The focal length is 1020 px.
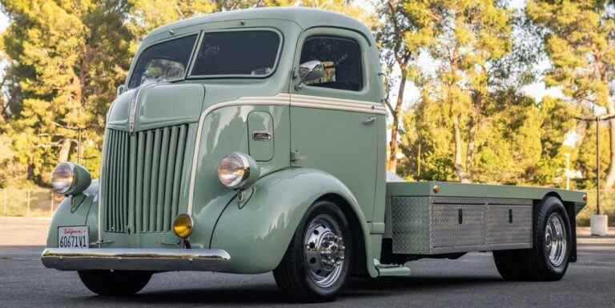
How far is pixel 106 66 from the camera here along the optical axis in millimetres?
65625

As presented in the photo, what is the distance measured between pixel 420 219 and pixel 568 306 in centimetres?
181

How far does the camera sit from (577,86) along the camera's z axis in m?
51.0

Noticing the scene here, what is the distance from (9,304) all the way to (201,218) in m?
1.76

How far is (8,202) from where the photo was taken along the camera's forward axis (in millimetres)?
63281

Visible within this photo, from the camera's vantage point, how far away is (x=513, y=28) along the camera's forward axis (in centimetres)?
5338

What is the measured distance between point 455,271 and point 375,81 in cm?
511

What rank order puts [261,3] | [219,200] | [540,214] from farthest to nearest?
[261,3], [540,214], [219,200]

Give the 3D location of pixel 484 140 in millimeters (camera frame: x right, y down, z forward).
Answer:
(11742, -905, 68125)

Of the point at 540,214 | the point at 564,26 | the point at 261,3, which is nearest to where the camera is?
the point at 540,214

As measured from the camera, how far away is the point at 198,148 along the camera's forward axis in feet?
27.7

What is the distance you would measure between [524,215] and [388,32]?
144 feet

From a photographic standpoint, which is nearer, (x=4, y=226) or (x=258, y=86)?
(x=258, y=86)

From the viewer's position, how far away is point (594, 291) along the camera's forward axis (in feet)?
33.3

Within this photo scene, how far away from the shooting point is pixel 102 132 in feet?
214

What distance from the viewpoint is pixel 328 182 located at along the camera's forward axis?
8.71 metres

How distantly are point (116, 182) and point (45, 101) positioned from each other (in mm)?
60802

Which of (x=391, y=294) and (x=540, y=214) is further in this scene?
(x=540, y=214)

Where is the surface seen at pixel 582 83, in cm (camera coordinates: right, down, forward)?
(1356, -347, 5050)

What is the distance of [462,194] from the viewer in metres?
10.5

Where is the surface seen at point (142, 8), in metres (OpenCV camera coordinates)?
(-9.27, -8.17, 57.44)

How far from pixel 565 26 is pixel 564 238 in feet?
134

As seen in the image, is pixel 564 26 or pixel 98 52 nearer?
pixel 564 26
